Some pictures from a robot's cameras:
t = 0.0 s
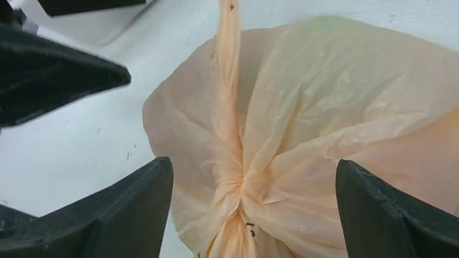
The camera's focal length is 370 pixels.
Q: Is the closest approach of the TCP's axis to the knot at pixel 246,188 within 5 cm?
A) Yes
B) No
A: B)
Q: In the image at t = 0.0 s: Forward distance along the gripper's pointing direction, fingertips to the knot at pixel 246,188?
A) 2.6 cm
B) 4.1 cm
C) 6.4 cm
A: B)
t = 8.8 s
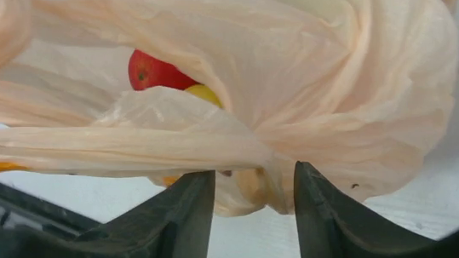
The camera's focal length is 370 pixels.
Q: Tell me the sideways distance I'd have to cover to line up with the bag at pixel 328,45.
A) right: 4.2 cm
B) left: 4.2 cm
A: A)
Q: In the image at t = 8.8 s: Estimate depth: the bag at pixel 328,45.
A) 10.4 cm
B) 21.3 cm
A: B)
